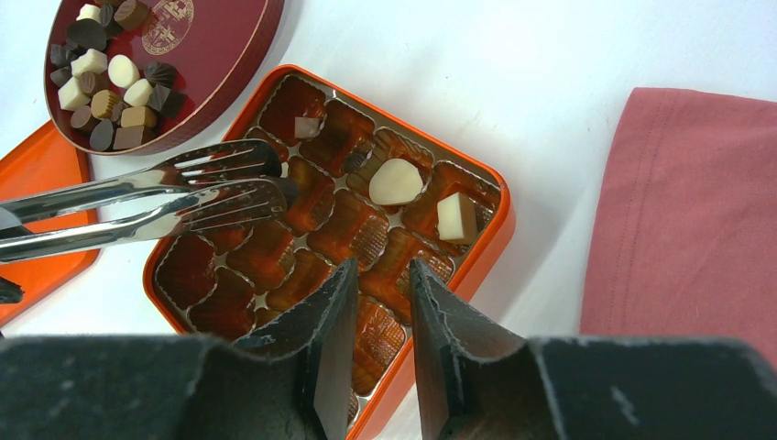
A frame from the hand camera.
**To move the chocolate located at (160, 72) away from the middle of the image, do I slide it right or left?**
Left

**Suppose a robot must pull the chocolate located at (160, 72), not push it, so it ends up further off-centre in the image. Which side of the chocolate located at (160, 72) should the gripper hold, left or right?**
Left

